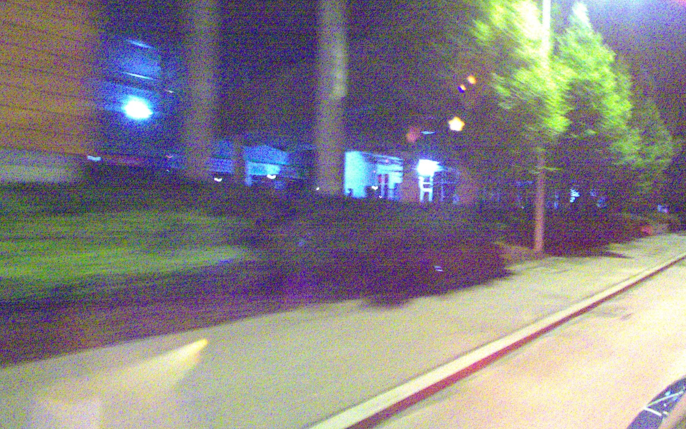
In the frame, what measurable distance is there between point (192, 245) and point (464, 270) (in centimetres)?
562

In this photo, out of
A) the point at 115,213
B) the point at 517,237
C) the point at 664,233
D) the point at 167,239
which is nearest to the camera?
the point at 167,239

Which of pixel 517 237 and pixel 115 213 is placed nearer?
pixel 115 213

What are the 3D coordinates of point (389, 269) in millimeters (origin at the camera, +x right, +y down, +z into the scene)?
(842, 964, 7424)

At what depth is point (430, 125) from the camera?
28.5 ft

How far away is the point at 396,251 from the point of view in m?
8.21

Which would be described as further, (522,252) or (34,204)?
(522,252)

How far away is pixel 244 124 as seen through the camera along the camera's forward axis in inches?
976

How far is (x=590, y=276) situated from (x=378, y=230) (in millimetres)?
4512

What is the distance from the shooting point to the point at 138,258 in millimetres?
4709

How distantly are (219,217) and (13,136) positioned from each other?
3.27 metres

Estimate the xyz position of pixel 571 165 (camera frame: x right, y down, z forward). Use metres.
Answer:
(6.67, -1.39, 12.07)

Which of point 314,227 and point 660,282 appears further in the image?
point 660,282

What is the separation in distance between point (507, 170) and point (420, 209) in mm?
2580

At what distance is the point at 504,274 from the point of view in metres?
8.44

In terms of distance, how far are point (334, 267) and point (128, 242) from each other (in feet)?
10.3

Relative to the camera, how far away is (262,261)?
612cm

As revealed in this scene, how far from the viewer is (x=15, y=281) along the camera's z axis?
3.85m

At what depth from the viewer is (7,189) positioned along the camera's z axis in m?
5.84

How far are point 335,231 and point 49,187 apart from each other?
4.86 meters

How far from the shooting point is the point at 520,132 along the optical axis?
10.0m

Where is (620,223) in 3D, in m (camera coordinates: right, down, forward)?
(13.16, 0.39, 19.73)

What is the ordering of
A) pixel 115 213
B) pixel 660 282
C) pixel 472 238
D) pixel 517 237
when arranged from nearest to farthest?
pixel 115 213 → pixel 660 282 → pixel 472 238 → pixel 517 237
